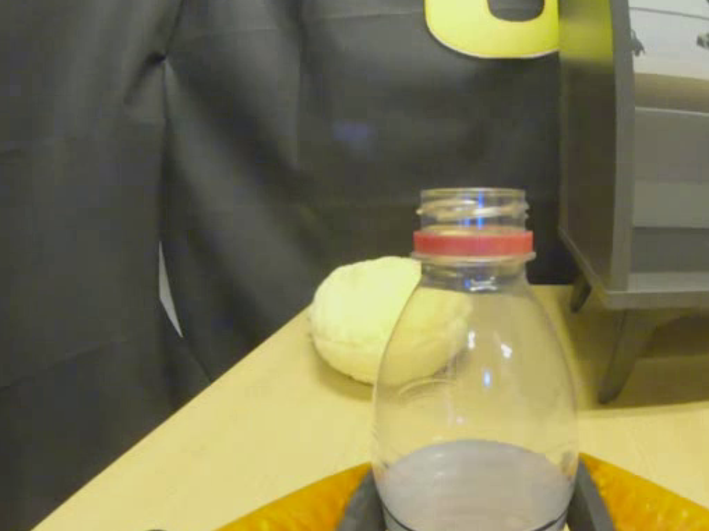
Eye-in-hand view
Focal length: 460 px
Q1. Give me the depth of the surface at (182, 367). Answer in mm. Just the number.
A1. 902

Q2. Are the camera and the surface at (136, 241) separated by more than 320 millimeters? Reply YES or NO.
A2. YES

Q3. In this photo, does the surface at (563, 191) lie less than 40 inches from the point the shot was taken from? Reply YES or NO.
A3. YES

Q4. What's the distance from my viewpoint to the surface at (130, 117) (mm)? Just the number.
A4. 718

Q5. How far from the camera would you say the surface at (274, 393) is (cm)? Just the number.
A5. 45.7

